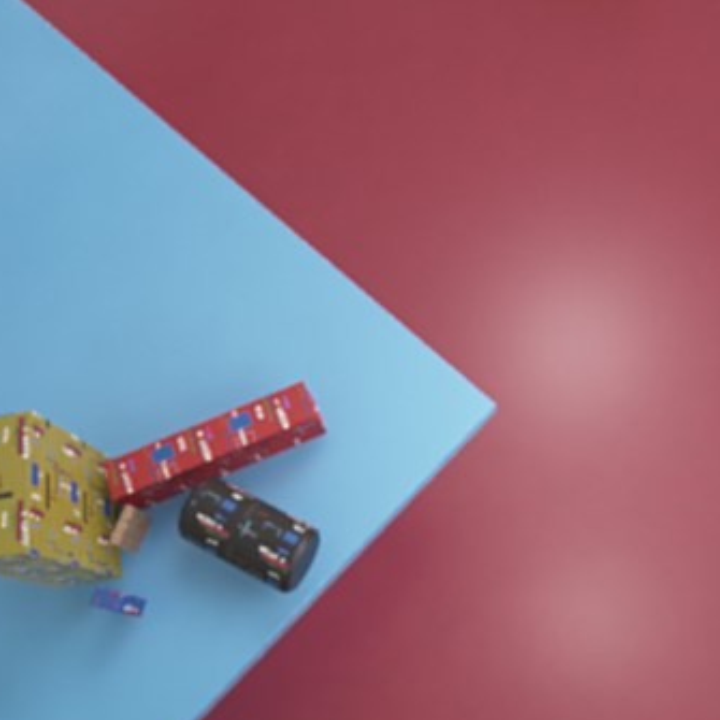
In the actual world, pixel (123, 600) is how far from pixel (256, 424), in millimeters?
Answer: 201
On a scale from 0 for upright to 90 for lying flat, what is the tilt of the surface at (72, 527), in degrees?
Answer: 0
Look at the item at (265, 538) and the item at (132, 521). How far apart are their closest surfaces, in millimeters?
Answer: 47
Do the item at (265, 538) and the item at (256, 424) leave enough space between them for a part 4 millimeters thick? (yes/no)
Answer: yes
